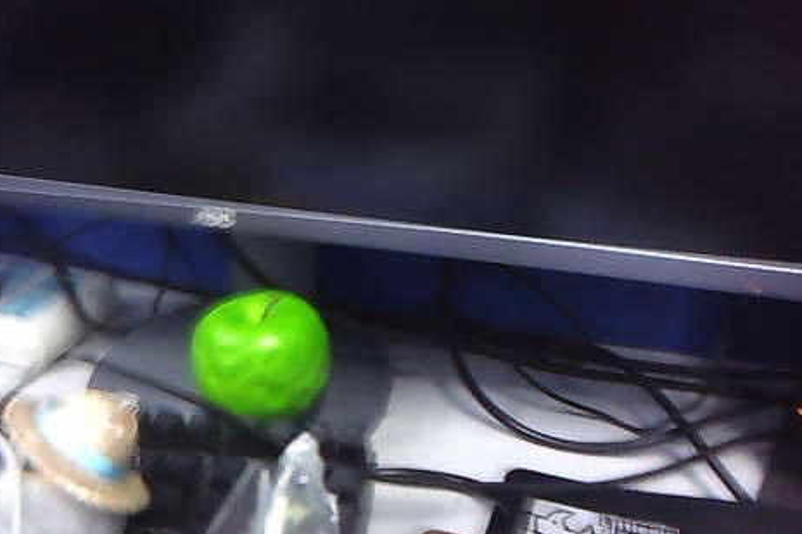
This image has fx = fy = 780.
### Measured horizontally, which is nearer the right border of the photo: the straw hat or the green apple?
The green apple.

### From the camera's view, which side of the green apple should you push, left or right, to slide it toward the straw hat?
Right.

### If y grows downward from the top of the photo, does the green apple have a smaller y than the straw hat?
Yes.

